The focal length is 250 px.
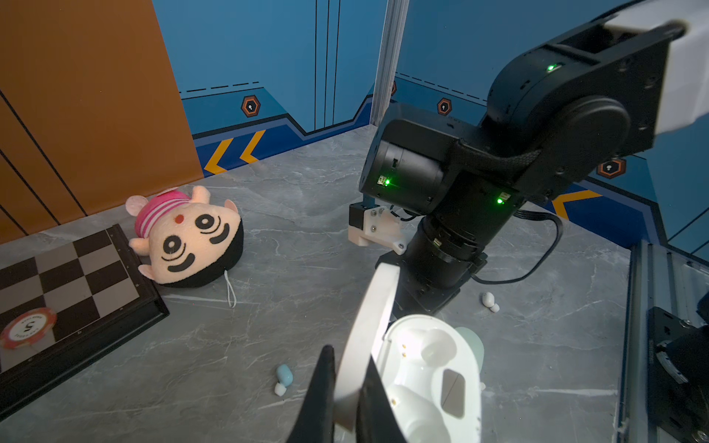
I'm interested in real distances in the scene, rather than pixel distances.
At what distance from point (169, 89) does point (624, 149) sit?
0.586 m

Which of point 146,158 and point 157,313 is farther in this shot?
point 146,158

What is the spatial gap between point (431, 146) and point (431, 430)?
144 millimetres

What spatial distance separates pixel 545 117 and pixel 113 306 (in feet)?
1.395

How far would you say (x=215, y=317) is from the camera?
0.320 m

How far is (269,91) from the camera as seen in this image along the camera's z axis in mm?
579

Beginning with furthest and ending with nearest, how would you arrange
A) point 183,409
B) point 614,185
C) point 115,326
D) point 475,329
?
point 614,185 > point 475,329 > point 115,326 > point 183,409

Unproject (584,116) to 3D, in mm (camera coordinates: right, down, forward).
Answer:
(122, -48, 127)

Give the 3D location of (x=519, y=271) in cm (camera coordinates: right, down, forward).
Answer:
(30.1, 8.9, 43.0)

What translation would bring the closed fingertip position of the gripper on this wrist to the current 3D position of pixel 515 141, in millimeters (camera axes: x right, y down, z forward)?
(109, -96, 63)

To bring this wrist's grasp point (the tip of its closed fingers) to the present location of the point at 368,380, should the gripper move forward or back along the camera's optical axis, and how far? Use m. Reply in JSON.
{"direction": "back", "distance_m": 0.020}

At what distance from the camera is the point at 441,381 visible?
0.097 meters

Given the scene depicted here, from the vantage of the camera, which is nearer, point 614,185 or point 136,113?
point 136,113

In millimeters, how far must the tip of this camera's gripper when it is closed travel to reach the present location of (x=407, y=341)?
30

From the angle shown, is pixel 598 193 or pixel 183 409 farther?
pixel 598 193

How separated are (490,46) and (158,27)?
685 millimetres

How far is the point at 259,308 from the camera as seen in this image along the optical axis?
13.17 inches

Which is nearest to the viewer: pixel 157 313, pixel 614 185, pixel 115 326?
pixel 115 326

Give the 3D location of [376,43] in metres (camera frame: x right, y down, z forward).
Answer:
(0.093, -0.483, 0.739)

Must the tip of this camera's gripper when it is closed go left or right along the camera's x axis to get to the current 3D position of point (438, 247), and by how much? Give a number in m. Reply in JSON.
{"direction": "right", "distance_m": 0.081}

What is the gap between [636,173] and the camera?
0.504 meters

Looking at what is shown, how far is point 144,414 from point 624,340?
609 mm

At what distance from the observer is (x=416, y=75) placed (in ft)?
2.458

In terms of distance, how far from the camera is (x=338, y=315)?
33.8cm

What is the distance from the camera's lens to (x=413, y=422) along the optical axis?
0.084 meters

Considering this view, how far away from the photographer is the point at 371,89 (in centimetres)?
82.0

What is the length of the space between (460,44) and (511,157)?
645 millimetres
